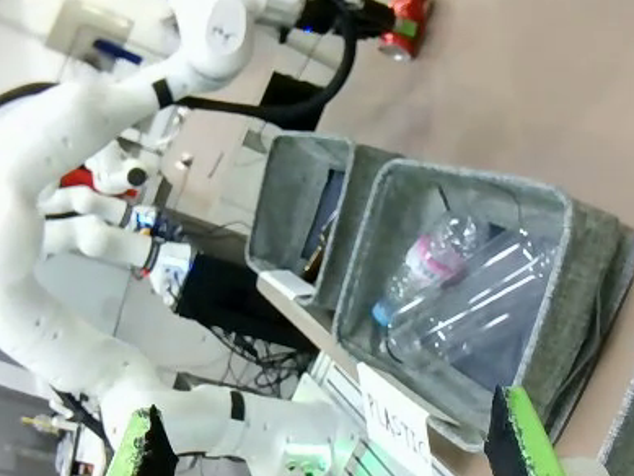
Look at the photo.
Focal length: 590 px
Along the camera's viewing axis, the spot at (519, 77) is 66.2 centimetres out.
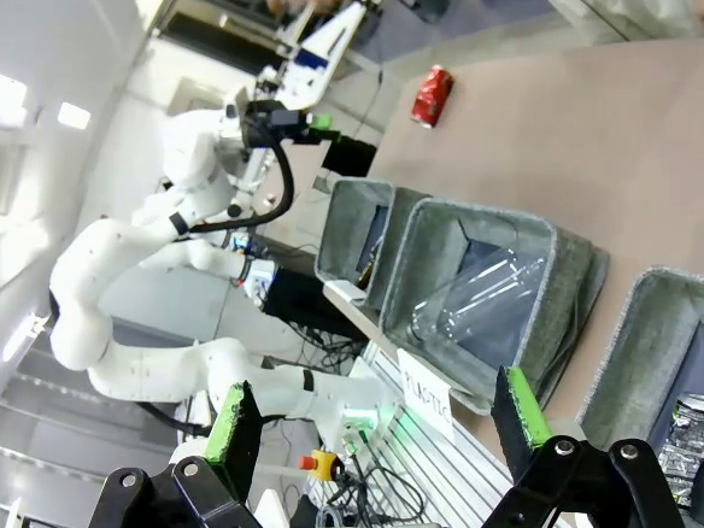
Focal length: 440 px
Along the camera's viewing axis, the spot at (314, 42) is 241.3 centimetres out.
